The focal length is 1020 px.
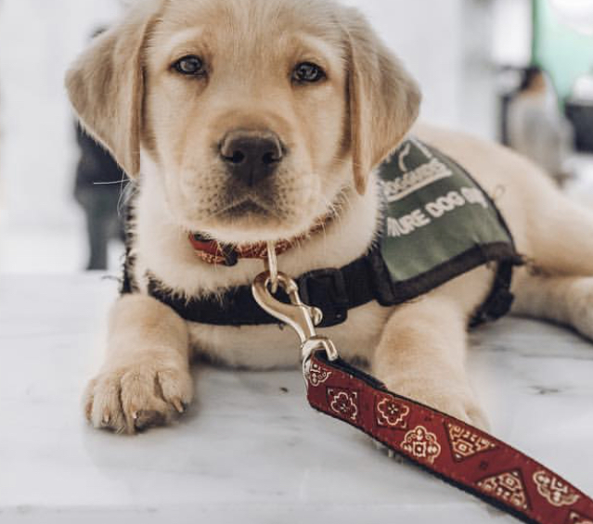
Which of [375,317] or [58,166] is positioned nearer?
[375,317]

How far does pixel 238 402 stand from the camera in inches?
62.8

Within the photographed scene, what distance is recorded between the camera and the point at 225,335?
173 cm

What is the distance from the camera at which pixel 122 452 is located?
1.38 meters

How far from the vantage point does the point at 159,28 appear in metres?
1.68

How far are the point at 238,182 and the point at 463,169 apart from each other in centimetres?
80

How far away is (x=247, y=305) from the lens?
5.50 ft

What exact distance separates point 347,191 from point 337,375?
1.39 feet

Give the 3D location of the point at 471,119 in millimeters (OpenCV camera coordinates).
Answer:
(3508, -2858, 20223)

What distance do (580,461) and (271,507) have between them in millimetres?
426

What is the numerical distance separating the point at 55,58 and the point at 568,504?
9.81 metres

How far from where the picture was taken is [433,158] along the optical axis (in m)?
2.08

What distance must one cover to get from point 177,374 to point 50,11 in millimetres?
9391

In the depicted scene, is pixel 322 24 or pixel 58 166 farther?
pixel 58 166

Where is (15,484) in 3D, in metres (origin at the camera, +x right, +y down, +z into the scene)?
(-0.35, 0.28, 1.27)

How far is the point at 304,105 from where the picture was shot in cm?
161

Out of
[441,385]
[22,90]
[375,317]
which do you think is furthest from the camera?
[22,90]

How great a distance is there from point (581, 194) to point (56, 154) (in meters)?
6.97

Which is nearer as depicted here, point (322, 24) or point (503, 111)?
point (322, 24)

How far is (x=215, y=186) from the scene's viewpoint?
1.50m

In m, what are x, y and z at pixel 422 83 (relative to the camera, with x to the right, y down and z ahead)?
(1.26, -1.79, 10.11)

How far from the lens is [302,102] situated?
1.61 m

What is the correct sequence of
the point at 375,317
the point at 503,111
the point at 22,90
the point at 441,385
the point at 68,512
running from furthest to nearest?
the point at 503,111 → the point at 22,90 → the point at 375,317 → the point at 441,385 → the point at 68,512
